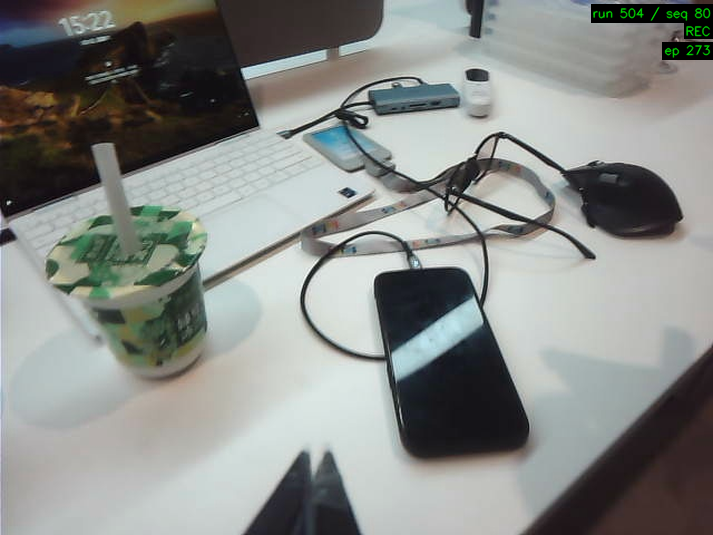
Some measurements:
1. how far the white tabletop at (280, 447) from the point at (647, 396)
approx 24.5 centimetres
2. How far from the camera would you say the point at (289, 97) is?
I'd say 73.8 centimetres.
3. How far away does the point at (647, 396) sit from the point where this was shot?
Roughly 34.2 centimetres from the viewpoint.
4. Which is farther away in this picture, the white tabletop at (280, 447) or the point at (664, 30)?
Probably the point at (664, 30).
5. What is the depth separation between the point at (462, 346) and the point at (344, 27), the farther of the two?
It's 47.1 centimetres farther away.
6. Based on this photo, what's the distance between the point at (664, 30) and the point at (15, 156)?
The distance is about 81.5 centimetres.
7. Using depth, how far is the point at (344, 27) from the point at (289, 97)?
I'd say 19.1 centimetres.
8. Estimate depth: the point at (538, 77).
Depth: 79.8 centimetres.
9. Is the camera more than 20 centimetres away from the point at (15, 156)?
Yes
